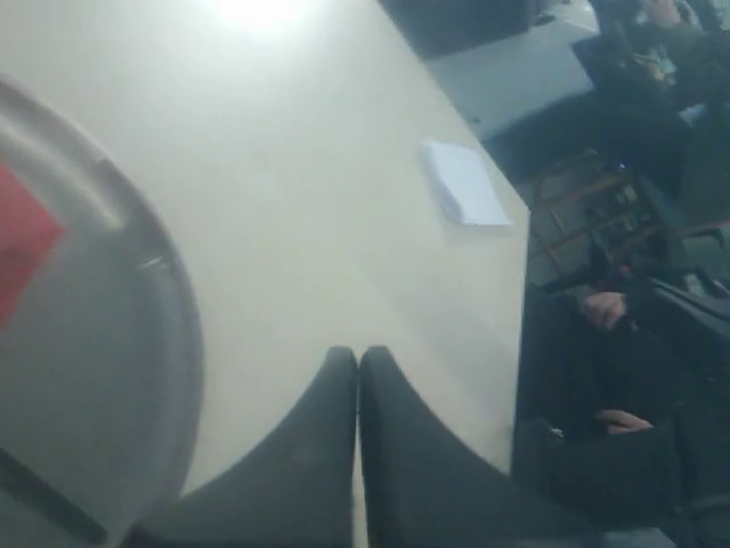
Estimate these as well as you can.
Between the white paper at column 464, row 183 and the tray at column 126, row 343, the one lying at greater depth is the white paper.
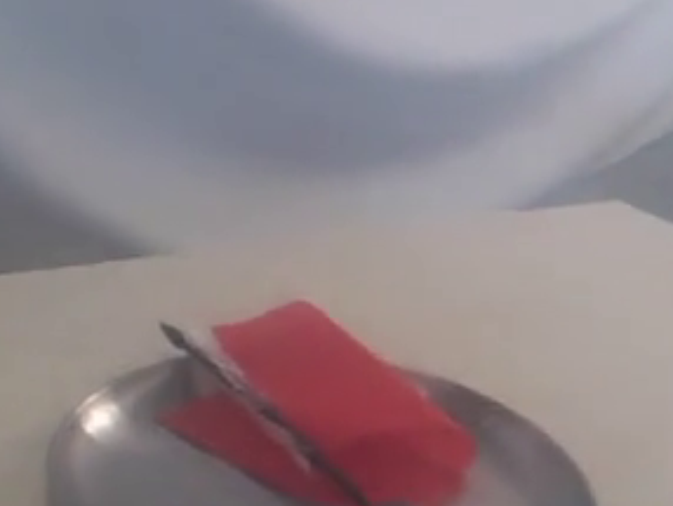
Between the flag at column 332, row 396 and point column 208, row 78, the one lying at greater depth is point column 208, row 78.
